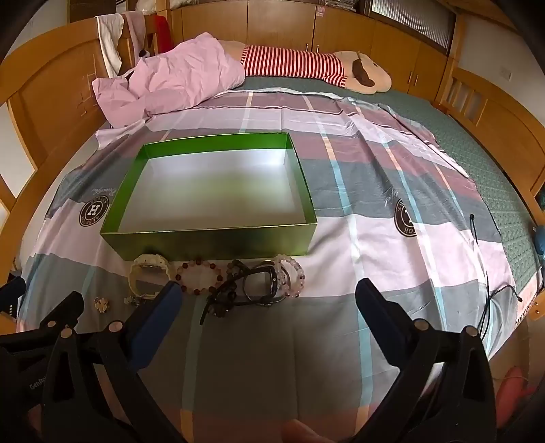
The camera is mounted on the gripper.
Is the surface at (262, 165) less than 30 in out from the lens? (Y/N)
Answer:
Y
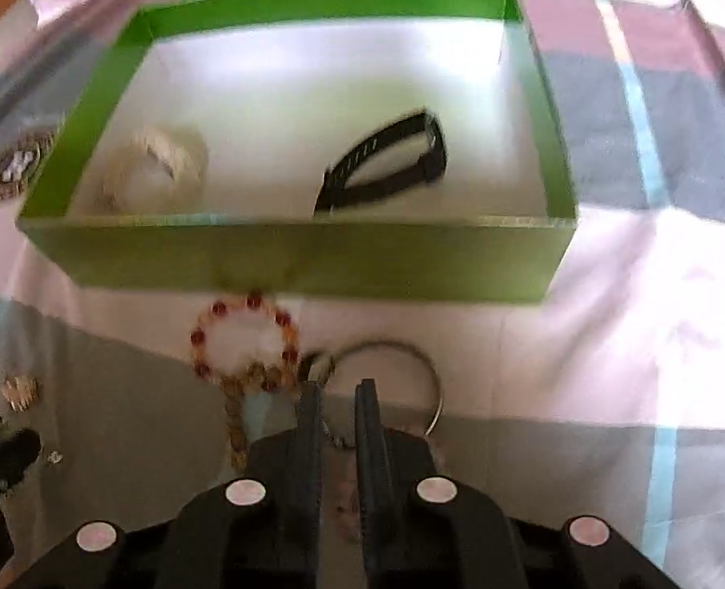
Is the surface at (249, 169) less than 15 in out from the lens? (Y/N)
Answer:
Y
